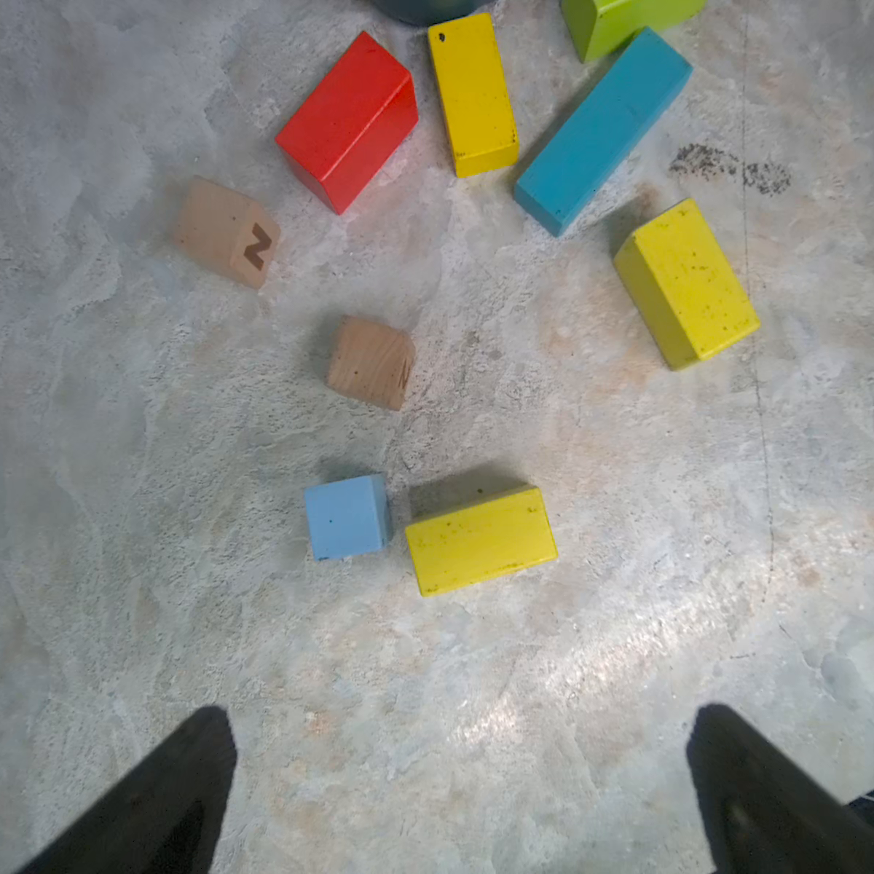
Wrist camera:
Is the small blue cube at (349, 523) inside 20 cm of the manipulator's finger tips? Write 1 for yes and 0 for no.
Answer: 1
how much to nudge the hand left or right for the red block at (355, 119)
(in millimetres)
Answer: 45 mm left
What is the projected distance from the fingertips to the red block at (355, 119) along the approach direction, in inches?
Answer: 7 in
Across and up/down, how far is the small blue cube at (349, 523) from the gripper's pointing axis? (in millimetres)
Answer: 46 mm left, 31 mm down
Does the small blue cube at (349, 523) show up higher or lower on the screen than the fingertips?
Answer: higher
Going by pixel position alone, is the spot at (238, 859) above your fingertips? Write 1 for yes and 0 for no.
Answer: 0
